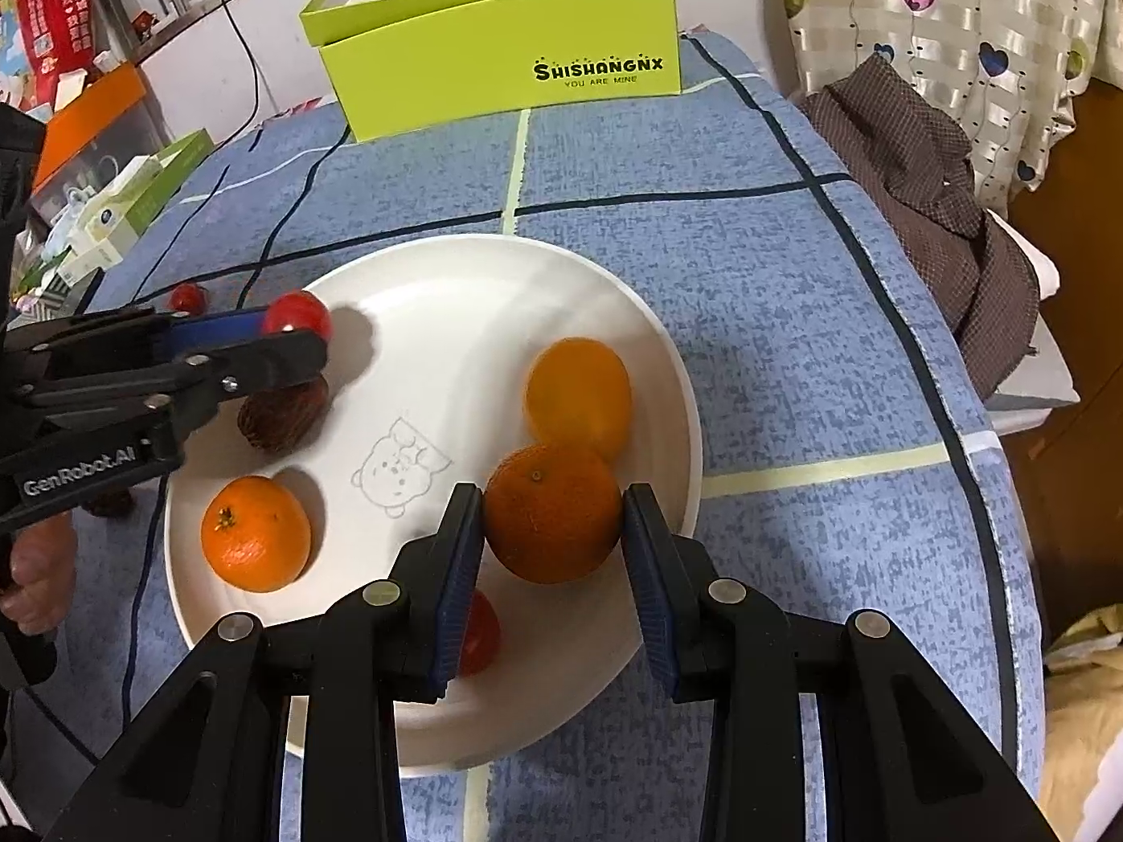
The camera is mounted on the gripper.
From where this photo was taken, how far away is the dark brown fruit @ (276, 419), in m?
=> 0.166 m
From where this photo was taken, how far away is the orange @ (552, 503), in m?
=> 0.106 m
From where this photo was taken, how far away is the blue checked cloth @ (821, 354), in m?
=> 0.160 m
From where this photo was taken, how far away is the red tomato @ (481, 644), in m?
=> 0.111 m
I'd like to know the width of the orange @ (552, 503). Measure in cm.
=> 3.2 cm
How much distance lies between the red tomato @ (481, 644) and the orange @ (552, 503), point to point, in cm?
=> 4.4 cm
